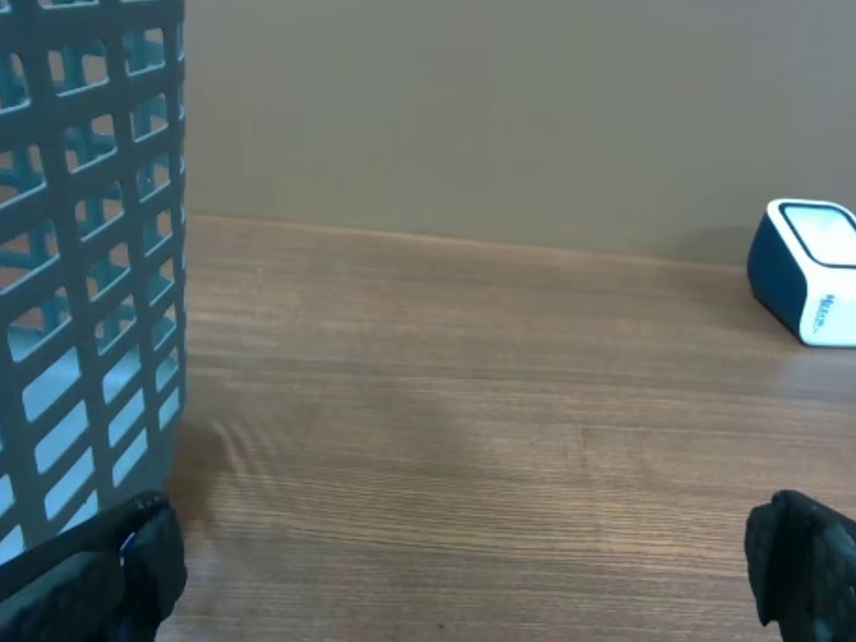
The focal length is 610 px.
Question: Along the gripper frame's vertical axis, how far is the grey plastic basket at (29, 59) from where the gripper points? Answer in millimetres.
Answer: 61 mm up

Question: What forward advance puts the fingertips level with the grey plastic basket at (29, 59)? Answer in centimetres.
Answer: 9.9 cm

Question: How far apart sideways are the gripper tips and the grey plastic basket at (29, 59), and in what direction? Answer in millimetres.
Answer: 116 mm to the left

